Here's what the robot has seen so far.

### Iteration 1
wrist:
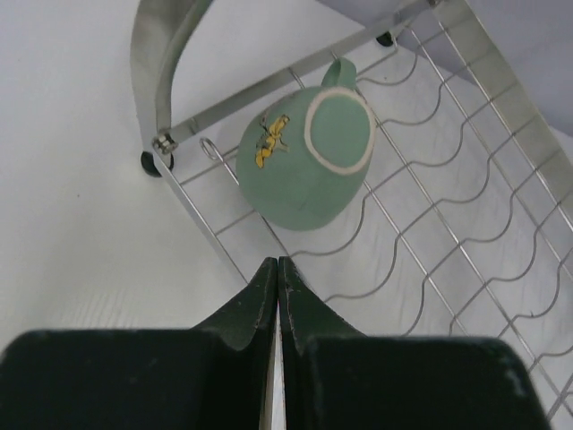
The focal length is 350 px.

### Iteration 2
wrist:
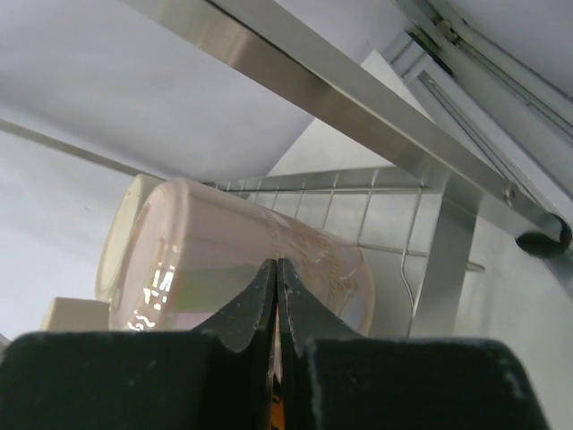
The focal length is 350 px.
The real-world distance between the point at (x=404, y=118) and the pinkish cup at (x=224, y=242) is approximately 8.4 cm.
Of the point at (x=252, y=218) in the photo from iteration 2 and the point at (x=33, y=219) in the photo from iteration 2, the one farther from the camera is the point at (x=33, y=219) in the photo from iteration 2.
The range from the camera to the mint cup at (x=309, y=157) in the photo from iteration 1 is 18.0 cm.
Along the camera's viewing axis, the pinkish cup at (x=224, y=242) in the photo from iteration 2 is 14.5 cm out.
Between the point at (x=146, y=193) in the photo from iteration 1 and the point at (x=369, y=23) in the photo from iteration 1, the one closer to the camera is the point at (x=146, y=193) in the photo from iteration 1.
